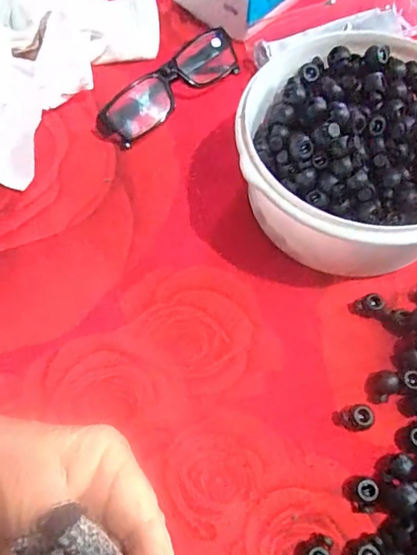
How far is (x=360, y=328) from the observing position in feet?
1.04

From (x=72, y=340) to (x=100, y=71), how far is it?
0.25 m

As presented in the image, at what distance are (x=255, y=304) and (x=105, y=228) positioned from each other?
0.12 metres

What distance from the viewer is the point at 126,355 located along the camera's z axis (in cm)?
31.0

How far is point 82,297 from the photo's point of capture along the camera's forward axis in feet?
1.08

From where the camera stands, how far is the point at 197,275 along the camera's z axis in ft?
1.11

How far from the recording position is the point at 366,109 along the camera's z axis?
0.32m

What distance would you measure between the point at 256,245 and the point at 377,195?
0.292 feet

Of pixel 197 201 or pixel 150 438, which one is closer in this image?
pixel 150 438

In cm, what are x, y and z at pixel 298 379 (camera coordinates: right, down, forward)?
(5.8, 6.5, 30.1)

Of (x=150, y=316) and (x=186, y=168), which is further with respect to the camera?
(x=186, y=168)

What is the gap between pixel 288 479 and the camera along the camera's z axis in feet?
0.90

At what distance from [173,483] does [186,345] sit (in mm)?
86

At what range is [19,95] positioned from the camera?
1.274 feet

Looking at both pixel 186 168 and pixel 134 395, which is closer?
pixel 134 395

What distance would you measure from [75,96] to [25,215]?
115 millimetres

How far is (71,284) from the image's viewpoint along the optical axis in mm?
334

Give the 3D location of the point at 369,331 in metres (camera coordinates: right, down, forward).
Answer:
(0.108, 0.036, 0.316)

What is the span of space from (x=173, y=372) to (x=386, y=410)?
13.7cm

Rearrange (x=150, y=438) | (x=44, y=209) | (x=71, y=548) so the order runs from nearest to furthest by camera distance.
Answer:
(x=71, y=548) → (x=150, y=438) → (x=44, y=209)

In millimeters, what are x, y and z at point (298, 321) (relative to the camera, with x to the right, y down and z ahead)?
(61, 30, 320)

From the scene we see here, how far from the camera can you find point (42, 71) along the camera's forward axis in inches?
15.41

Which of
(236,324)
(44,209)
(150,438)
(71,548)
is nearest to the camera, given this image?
(71,548)
